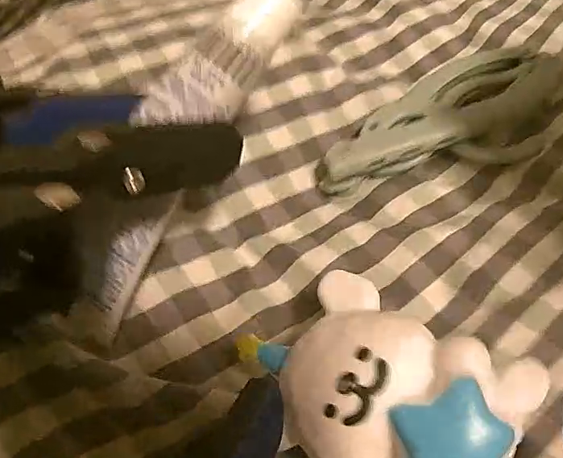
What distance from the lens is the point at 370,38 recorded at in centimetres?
24.4

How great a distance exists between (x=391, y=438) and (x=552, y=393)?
0.179ft

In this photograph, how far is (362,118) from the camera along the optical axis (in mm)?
213

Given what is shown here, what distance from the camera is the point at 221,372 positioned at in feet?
0.51

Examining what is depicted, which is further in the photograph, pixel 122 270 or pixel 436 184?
pixel 436 184

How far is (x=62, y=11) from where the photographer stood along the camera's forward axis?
0.23 metres

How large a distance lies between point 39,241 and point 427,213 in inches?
5.59

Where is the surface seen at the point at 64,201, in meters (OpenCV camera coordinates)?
(-0.039, -0.005, 0.083)

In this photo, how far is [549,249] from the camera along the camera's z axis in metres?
0.15

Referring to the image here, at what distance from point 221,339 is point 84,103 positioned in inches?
3.37

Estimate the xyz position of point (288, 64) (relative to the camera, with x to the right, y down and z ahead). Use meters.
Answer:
(0.000, -0.071, 0.210)

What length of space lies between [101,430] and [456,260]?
0.13m

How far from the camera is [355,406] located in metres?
0.10

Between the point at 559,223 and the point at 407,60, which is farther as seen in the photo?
the point at 407,60

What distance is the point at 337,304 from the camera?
13.5 cm

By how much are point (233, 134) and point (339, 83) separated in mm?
96

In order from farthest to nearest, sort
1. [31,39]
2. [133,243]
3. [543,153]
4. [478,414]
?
[31,39] → [543,153] → [133,243] → [478,414]

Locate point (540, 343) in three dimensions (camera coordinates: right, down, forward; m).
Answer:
(0.075, 0.034, 0.128)

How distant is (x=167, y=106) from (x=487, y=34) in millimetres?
183

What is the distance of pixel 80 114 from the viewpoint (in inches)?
5.18

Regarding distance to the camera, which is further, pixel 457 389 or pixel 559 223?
pixel 559 223

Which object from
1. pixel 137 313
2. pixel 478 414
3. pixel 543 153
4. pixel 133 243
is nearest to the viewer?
pixel 478 414

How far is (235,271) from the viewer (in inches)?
6.94
